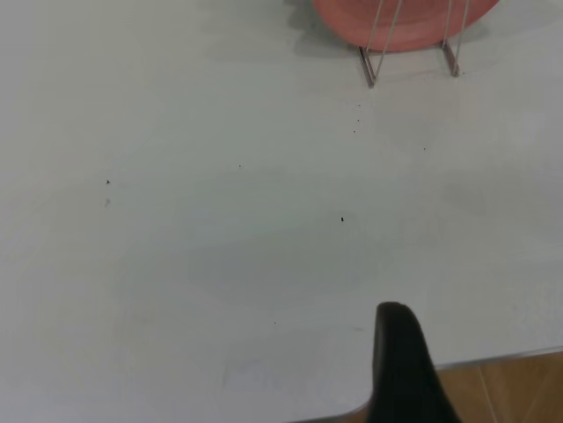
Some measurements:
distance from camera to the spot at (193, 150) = 51 centimeters.
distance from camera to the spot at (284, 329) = 43 centimeters.
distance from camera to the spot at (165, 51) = 57 centimeters.
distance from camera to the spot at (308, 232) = 47 centimeters.
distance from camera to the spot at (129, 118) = 53 centimeters.
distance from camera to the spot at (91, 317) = 44 centimeters.
